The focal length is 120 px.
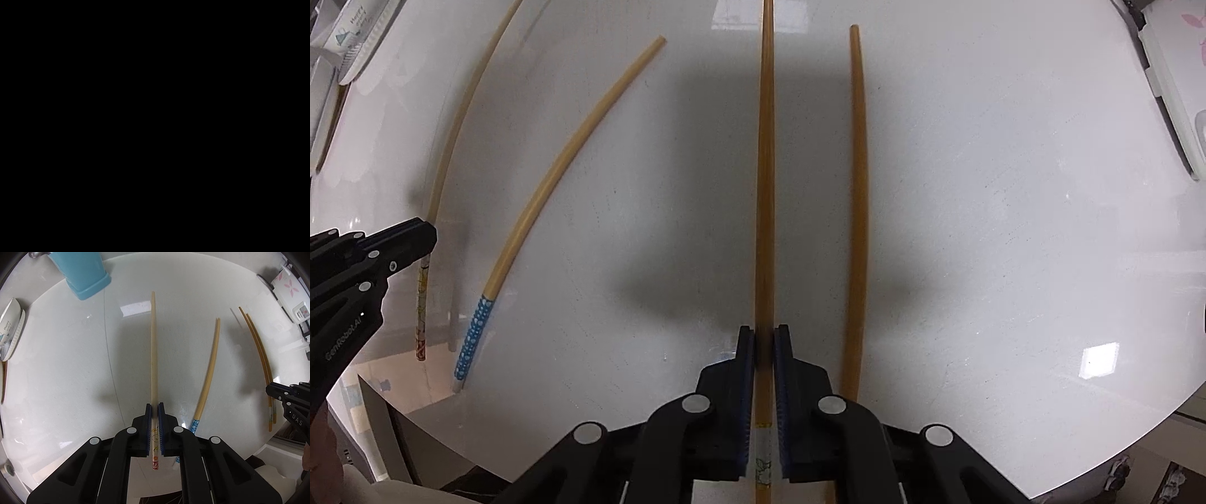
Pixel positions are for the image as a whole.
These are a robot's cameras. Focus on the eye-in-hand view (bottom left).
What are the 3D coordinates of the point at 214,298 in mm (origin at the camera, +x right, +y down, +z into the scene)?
(120, -162, 176)

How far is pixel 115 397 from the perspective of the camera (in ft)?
0.500

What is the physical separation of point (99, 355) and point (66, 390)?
0.258 ft

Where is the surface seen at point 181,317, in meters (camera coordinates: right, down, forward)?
(0.042, -0.099, 0.167)

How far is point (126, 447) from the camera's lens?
61mm

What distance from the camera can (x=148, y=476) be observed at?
14.0 centimetres

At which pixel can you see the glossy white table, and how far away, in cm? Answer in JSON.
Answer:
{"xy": [67, 372], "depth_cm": 15.4}

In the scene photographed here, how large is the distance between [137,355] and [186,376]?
2.82 inches

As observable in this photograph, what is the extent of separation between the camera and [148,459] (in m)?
0.142

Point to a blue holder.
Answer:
[83, 273]

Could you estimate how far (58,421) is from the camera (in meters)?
0.145

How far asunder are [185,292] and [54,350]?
265mm

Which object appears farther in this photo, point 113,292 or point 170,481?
point 113,292

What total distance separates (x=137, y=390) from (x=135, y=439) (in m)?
0.087

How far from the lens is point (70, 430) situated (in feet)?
0.475

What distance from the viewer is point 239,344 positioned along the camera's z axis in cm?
16.6

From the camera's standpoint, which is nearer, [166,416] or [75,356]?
[166,416]

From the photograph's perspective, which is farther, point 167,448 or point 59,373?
point 59,373

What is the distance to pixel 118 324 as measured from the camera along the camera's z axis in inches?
6.46
